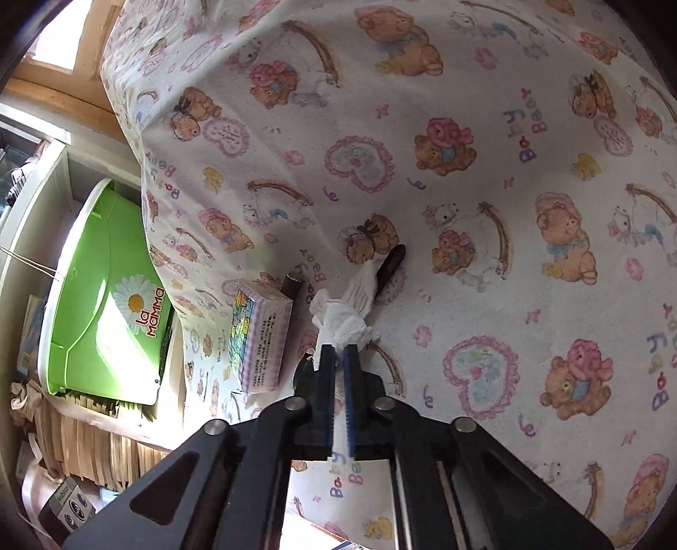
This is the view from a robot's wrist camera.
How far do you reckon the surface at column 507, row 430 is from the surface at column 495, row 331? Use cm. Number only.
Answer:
4.3
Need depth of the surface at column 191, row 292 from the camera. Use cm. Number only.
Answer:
26.5
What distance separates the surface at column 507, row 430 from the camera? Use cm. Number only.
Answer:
7.5
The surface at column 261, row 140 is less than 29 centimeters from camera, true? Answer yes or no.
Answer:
yes
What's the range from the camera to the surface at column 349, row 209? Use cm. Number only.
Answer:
14.7
